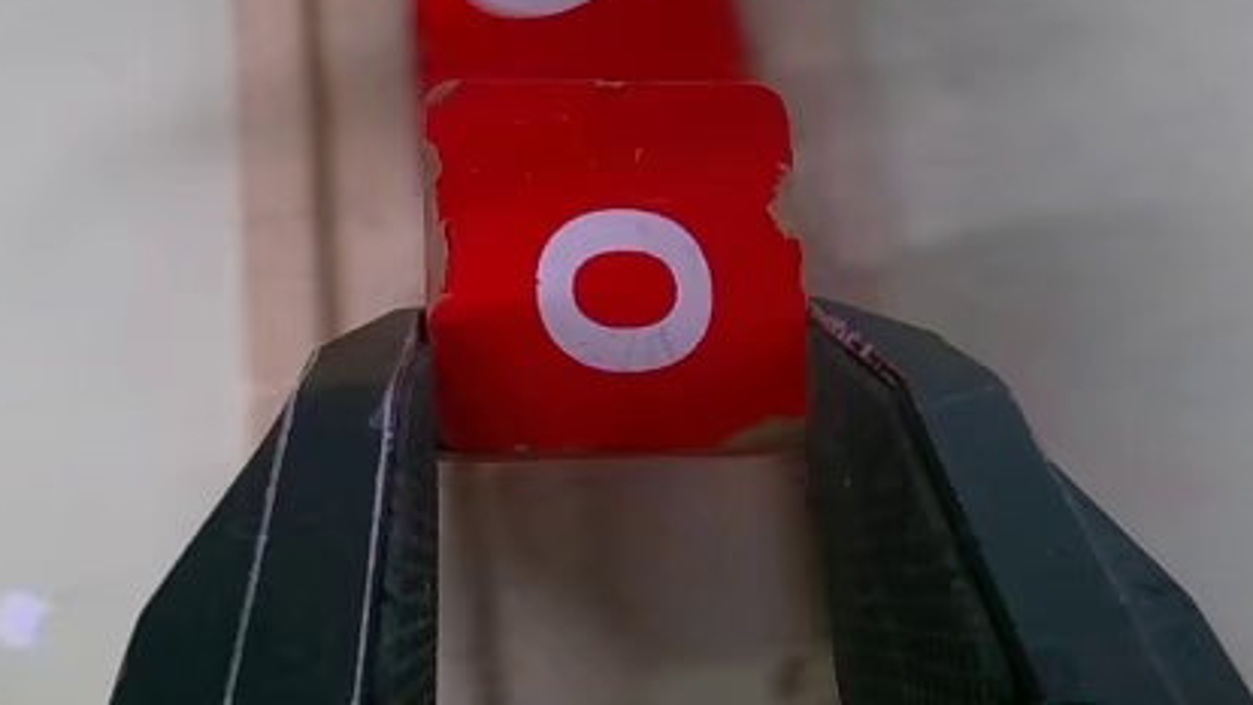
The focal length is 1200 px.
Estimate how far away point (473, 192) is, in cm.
10.1
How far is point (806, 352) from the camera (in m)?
0.095
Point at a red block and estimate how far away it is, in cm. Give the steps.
Position in the image: (618, 304)
Opposite edges: (615, 86), (615, 452)
Span in the image = 452 - 86 = 366 px
Physical span ≈ 3.2 cm
Distance = focal length * physical span / span in the image = 1200 * 3.2 / 366 = 10.5 cm
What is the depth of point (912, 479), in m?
0.071
